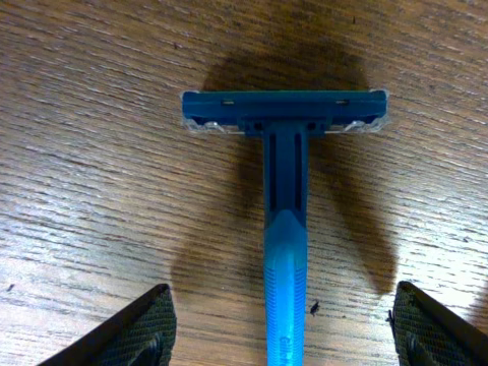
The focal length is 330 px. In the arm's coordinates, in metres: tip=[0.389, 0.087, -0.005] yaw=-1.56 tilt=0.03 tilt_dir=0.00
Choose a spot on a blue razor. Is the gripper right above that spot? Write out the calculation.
Blue razor: at (284, 117)
Going straight down, the gripper lands at: (283, 300)
Error right in the image ≈ 0.000 m
Error up in the image ≈ 0.055 m
Image right, in the arm's axes = (cos(yaw), sin(yaw)) = (cos(-1.56), sin(-1.56)) = (0.011, -1.000)
Image up, in the arm's axes = (-sin(yaw), cos(yaw)) = (1.000, 0.011)
Move = error right × image right + error up × image up = 0.000 × (0.011, -1.000) + 0.055 × (1.000, 0.011) = (0.055, 0.001) m
Goal = tip + move = (0.389, 0.087) + (0.055, 0.001) = (0.444, 0.088) m
Length of the move = √(0.055² + 0.001²) = 0.055 m
Lined up (within 0.02 m)? 0.055 ≥ 0.02, so no
